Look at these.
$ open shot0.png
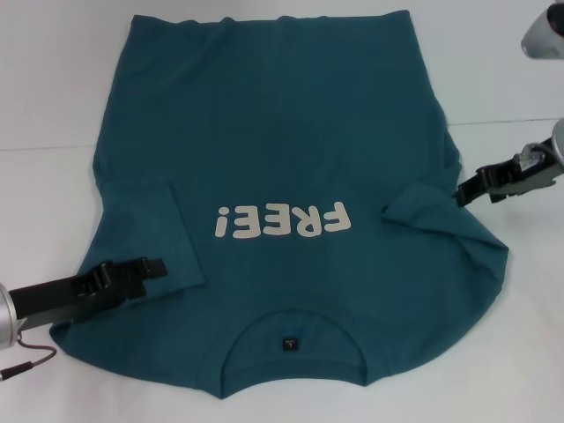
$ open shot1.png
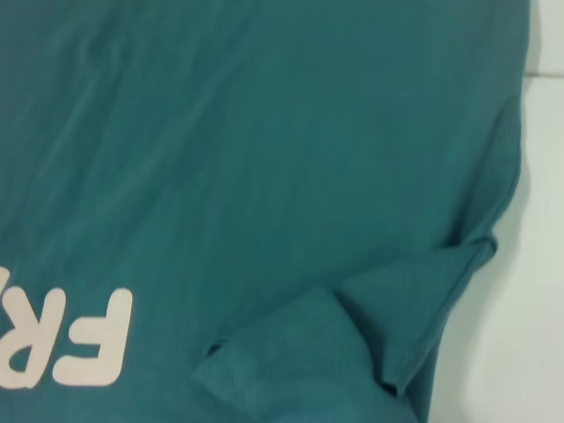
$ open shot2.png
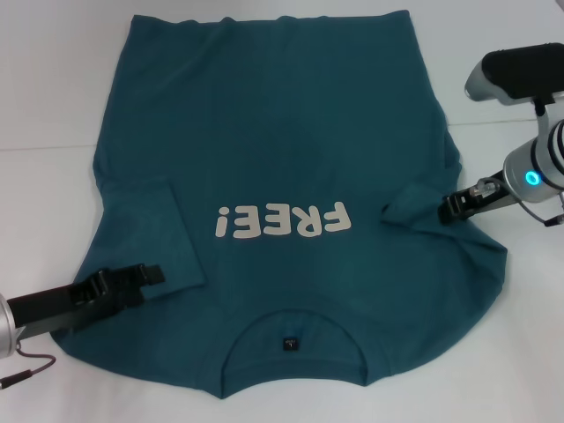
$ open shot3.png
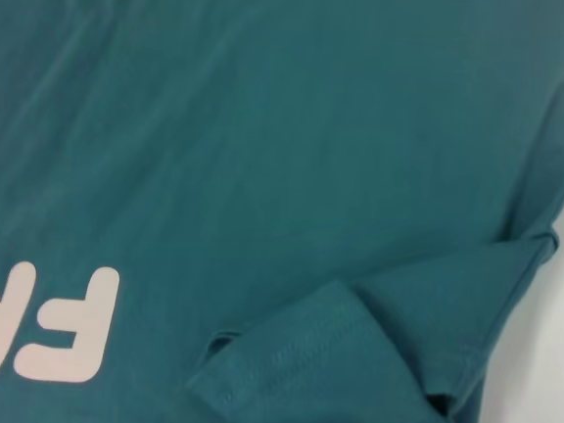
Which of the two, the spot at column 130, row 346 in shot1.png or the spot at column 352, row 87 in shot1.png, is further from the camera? The spot at column 352, row 87 in shot1.png.
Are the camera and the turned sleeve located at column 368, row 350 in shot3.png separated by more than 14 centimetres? Yes.
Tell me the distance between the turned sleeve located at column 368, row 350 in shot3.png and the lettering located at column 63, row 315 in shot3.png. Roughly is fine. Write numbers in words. Twelve centimetres.
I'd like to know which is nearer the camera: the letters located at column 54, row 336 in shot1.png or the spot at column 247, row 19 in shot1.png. The letters located at column 54, row 336 in shot1.png.
